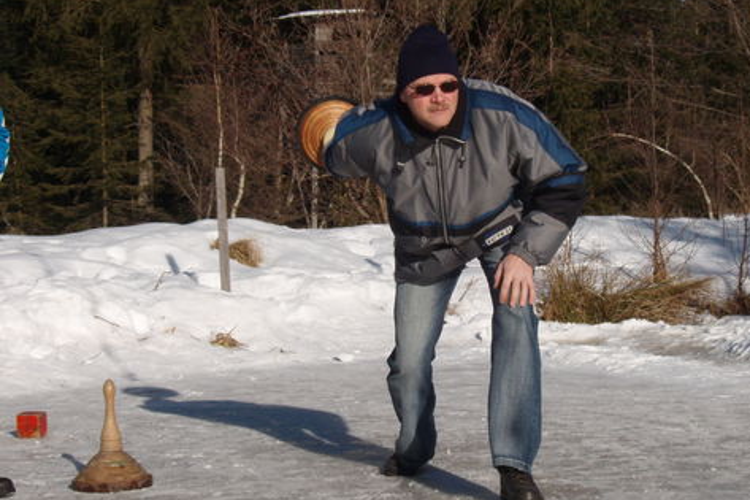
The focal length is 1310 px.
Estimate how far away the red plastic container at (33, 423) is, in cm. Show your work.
Edges: (15, 425), (48, 425)
Physical span ≈ 15.9 cm
Span in the image = 48 - 15 = 33 px
Depth = focal length · physical span / span in the image = 1310 · 15.9 / 33 = 631.2 cm
